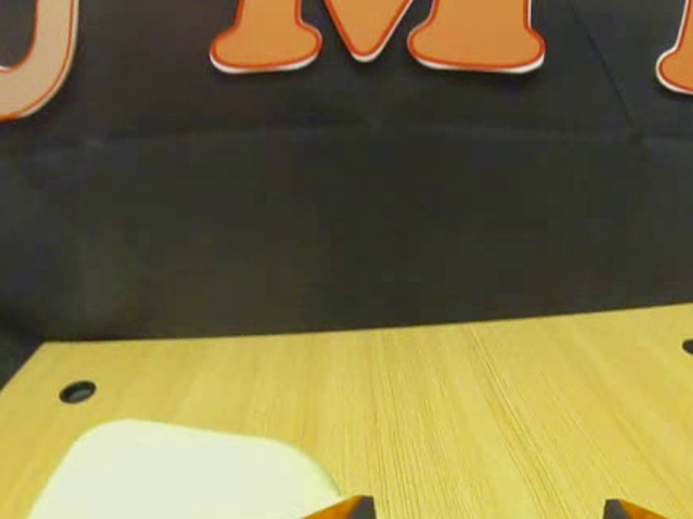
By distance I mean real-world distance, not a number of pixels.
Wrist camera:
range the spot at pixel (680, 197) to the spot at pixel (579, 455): 16.7 in
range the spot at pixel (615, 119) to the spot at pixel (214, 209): 20.4 in
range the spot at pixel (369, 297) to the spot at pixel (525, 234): 9.1 in
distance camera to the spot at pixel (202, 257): 26.6 in
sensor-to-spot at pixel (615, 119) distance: 21.9 in
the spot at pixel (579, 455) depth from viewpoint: 17.1 in
